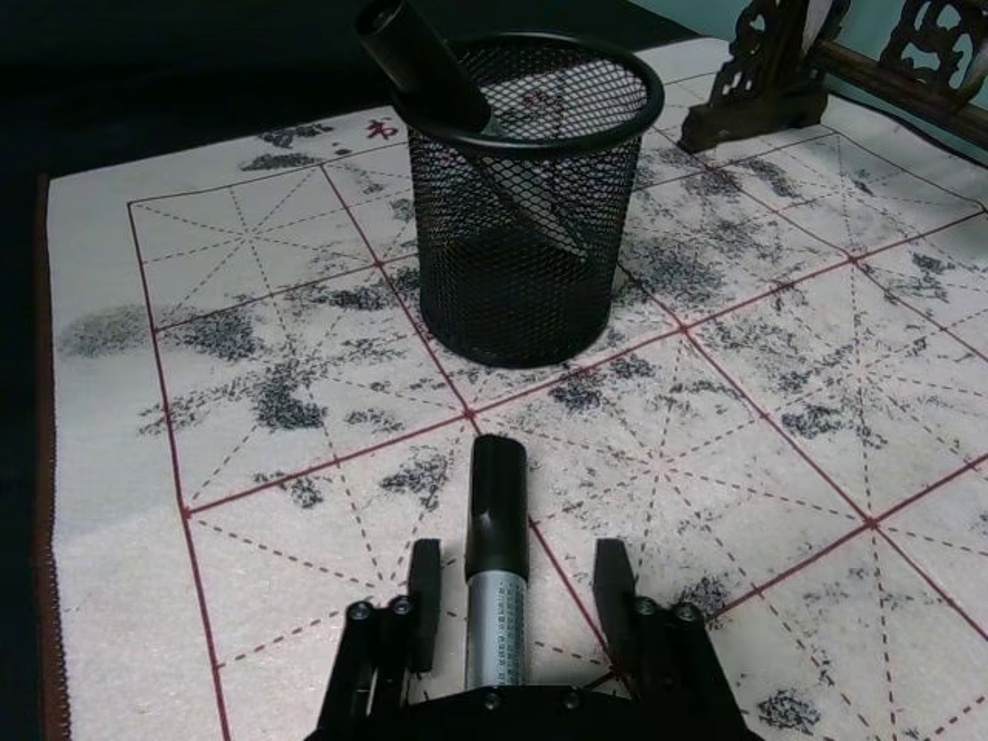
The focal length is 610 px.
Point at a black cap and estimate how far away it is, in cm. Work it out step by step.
Pixel: (499, 470)
Edge pixels: (470, 507), (525, 507)
Apparent size = 525 - 470 = 55 px
Real size ≈ 1.7 cm
Depth = focal length × real size / apparent size = 610 × 1.7 / 55 = 18.9 cm
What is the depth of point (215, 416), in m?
0.22
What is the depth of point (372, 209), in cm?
30.9
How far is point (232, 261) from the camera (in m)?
0.28
